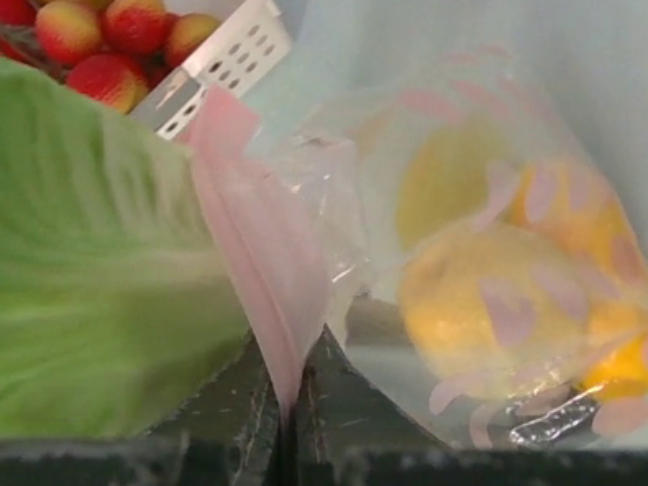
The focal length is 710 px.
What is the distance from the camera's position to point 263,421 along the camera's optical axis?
86 mm

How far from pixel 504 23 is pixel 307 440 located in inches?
15.02

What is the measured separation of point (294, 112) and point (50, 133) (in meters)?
0.326

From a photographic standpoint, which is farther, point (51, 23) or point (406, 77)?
point (406, 77)

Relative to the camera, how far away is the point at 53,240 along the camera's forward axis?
0.118 metres

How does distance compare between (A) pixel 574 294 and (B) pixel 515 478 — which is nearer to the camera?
(B) pixel 515 478

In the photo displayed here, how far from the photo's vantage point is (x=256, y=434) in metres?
0.082

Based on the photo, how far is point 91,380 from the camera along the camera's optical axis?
119 millimetres

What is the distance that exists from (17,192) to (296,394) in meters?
0.059

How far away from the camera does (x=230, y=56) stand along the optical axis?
1.322 feet

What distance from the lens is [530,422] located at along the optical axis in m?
0.345

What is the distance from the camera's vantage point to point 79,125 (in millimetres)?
129

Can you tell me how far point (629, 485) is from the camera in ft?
0.114

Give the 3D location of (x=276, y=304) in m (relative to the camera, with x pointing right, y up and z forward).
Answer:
(-0.008, -0.011, 0.121)

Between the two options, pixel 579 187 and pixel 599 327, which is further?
pixel 579 187

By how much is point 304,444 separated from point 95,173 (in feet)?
0.236

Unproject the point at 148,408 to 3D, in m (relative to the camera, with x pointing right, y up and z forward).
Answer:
(-0.032, -0.030, 0.125)

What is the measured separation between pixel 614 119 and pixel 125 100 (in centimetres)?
26.5

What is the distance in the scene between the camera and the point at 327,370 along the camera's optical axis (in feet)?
0.349

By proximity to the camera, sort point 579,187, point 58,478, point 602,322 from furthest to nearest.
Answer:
point 579,187
point 602,322
point 58,478

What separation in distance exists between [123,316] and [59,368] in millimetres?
14

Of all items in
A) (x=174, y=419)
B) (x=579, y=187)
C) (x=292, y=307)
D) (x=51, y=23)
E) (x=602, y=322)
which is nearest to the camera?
(x=174, y=419)

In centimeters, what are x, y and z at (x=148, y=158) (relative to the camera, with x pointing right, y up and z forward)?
(-3.5, 1.7, 13.9)
